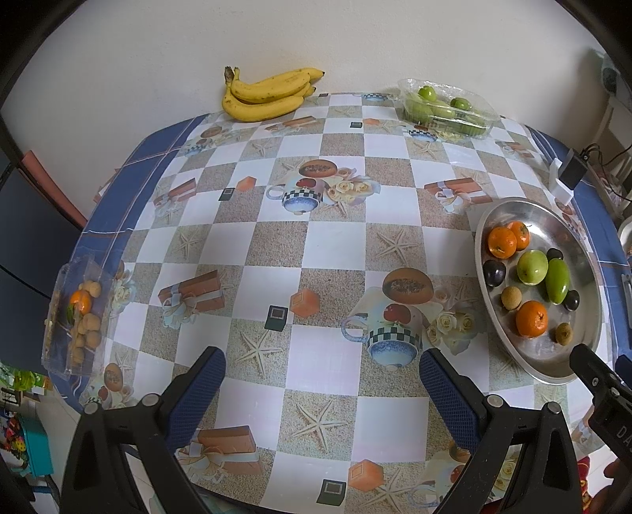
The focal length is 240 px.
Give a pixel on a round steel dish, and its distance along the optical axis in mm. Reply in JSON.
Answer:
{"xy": [510, 210], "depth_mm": 234}

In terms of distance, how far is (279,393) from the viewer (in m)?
0.205

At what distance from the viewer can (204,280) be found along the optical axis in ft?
0.867

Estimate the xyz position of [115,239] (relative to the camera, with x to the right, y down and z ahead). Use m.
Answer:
(-0.381, -0.072, 0.328)

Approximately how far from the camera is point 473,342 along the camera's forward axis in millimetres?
201

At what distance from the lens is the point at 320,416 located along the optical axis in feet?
0.631

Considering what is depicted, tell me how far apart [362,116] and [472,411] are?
0.463 metres

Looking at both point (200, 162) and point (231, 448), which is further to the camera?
point (200, 162)

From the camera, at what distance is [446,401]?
0.078 m

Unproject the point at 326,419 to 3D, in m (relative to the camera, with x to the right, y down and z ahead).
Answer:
(0.005, 0.126, 0.190)

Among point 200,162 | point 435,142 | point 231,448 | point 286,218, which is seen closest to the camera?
point 231,448

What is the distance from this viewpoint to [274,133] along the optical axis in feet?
1.222

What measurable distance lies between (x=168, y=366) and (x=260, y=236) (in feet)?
0.627

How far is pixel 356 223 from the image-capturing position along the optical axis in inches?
10.74

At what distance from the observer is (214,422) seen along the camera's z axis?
195 mm

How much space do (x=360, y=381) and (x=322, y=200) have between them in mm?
211

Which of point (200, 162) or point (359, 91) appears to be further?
point (359, 91)

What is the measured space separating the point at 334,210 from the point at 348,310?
124 mm
